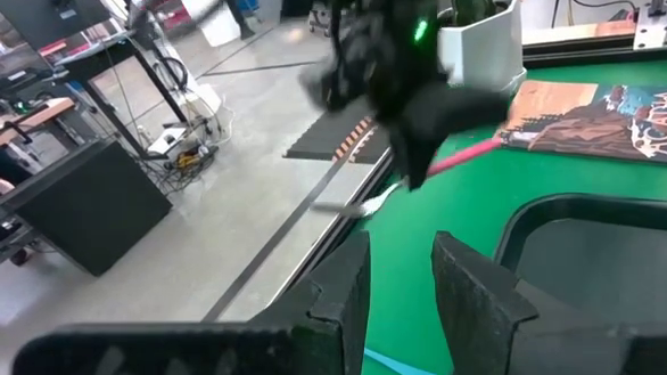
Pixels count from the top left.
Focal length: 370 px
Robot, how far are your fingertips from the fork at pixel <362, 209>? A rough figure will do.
394 mm

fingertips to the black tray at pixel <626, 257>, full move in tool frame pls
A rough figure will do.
Right: 226 mm / down: 122 mm / forward: 194 mm

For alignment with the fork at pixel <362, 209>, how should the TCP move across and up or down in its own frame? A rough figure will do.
Left: 18 mm / down: 150 mm

